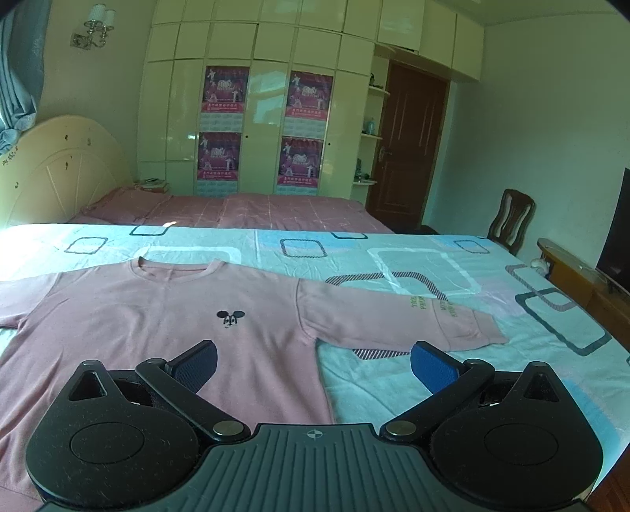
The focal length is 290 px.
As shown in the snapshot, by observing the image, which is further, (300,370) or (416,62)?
(416,62)

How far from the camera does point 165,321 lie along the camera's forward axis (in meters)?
0.407

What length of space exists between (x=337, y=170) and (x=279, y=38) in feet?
4.629

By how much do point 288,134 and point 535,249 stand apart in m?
2.434

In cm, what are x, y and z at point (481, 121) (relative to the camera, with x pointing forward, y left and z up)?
(254.6, -182.8, 165.0)

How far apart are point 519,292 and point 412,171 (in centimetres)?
307.8

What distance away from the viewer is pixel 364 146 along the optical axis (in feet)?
9.776

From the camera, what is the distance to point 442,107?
9.807 ft

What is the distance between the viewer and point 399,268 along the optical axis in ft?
2.257

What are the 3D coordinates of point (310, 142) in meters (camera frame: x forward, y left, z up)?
(2.542, 0.046, 1.200)

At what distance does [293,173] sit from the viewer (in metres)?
2.649

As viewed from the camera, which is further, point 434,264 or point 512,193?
point 512,193

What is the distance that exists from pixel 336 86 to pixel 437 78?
4.971 ft

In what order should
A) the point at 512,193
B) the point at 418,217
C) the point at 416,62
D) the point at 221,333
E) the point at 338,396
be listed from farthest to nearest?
the point at 418,217, the point at 416,62, the point at 512,193, the point at 221,333, the point at 338,396

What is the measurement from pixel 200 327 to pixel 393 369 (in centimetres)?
28.7

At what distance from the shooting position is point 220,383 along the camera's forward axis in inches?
12.88

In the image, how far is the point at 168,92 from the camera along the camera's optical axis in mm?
2022

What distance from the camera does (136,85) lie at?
1.808m

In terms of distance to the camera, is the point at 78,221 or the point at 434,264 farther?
the point at 78,221

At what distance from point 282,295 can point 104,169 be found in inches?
76.92

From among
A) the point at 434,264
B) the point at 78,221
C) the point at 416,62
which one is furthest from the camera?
the point at 416,62

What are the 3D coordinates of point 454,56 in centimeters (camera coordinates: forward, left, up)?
(226.2, -149.5, 231.0)

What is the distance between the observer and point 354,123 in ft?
8.277
